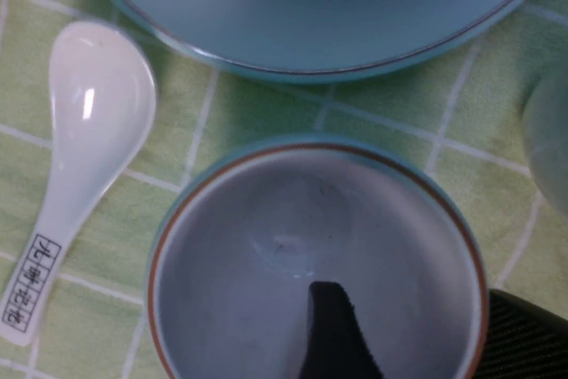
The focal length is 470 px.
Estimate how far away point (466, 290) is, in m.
0.101
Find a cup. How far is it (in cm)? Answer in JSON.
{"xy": [273, 231], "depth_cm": 15.1}
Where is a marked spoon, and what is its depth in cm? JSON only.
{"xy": [78, 158], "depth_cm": 16.7}
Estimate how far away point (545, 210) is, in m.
0.161
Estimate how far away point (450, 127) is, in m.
0.159
